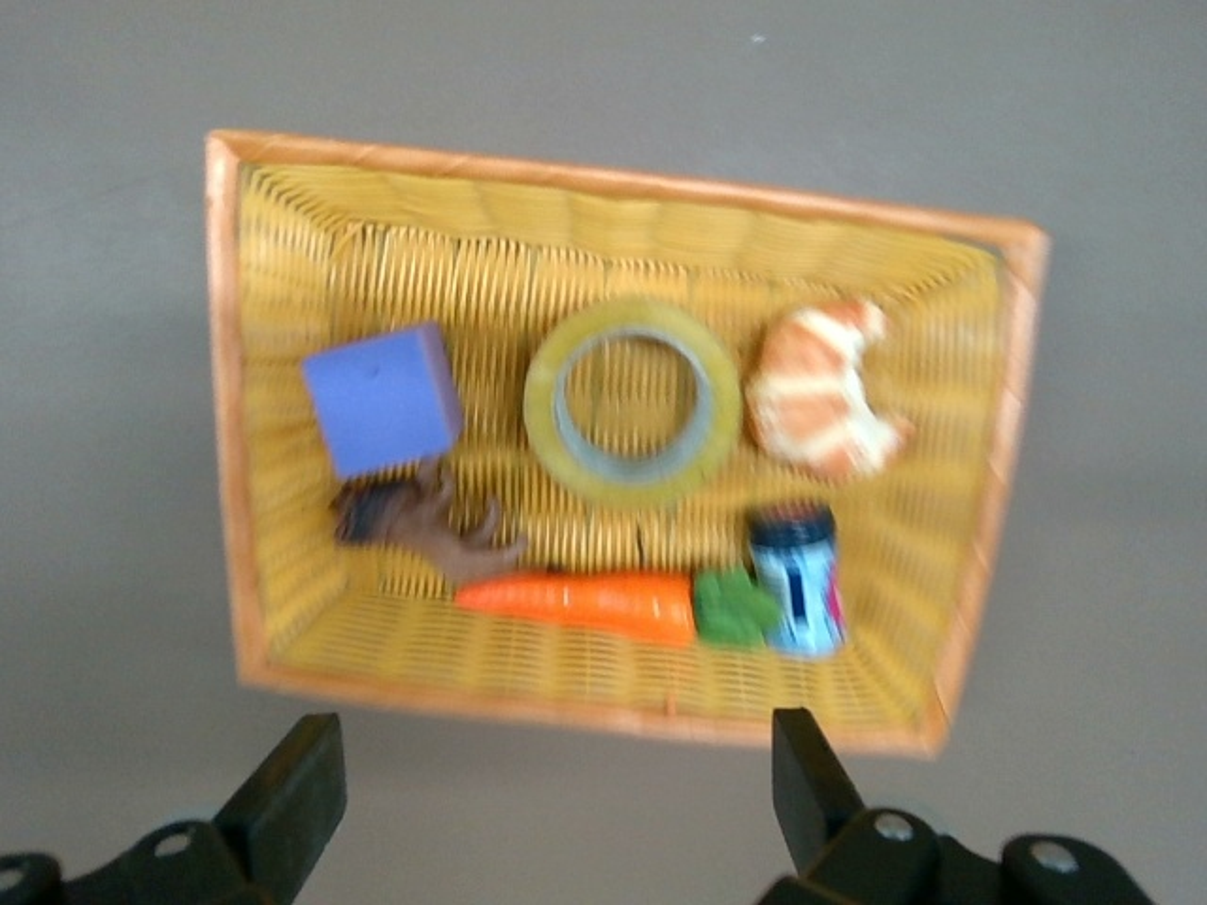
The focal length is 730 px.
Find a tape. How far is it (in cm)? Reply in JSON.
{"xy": [610, 479], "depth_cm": 39.2}
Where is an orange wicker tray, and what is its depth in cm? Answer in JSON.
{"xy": [342, 240], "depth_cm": 39.4}
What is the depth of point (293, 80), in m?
0.39
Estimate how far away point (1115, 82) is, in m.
0.38
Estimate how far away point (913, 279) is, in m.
0.38
